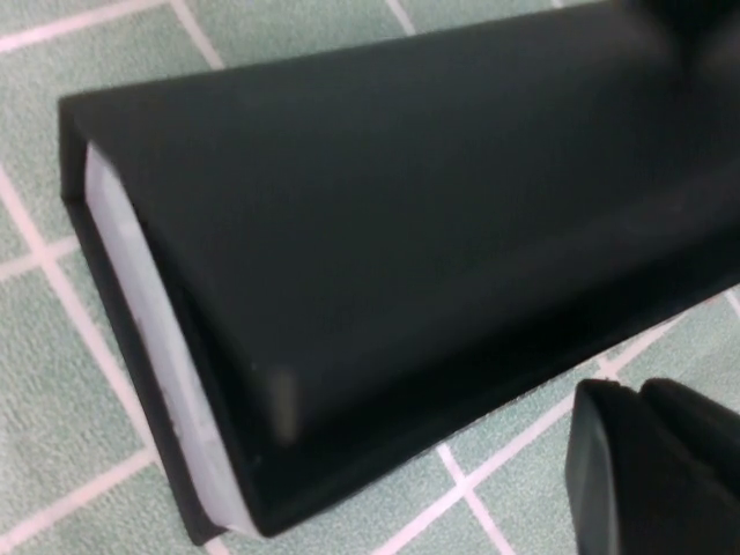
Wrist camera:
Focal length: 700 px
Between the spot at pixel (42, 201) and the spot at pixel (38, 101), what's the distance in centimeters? 2.1 cm
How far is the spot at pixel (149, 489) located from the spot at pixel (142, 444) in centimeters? 0.9 cm
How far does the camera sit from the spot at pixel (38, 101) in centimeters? 14.2 cm
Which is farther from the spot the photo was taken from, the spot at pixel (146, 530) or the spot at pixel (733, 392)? the spot at pixel (733, 392)
